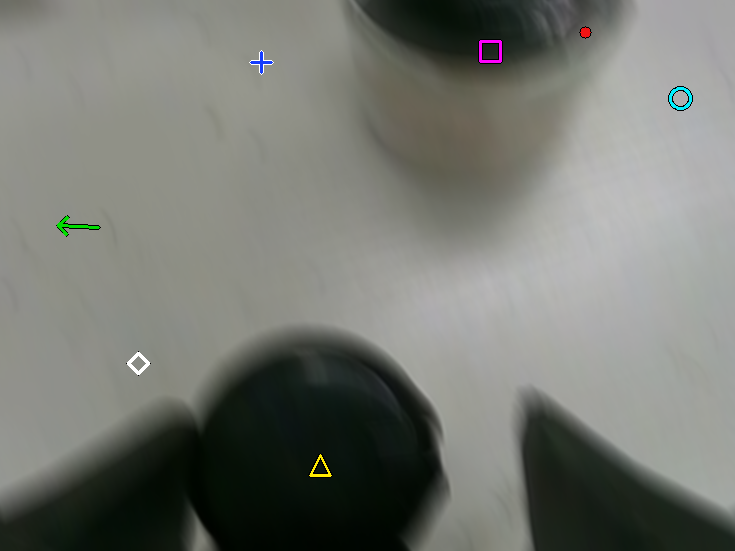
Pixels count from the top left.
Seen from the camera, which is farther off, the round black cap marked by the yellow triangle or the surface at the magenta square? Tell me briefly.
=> The surface at the magenta square is the farther one.
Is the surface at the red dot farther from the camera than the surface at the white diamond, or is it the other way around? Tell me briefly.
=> My answer is the surface at the white diamond.
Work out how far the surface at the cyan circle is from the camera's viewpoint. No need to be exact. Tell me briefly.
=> About 24 cm from the camera.
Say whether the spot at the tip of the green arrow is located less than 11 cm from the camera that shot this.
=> no
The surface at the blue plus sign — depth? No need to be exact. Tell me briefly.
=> The depth is 25 cm.
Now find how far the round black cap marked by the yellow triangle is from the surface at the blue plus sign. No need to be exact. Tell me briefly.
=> I'd say 16 cm.
